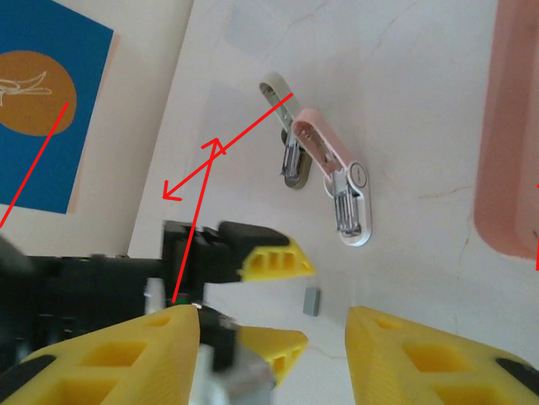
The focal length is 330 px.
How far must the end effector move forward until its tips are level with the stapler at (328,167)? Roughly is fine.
18 centimeters
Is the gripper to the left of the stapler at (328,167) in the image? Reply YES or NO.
YES
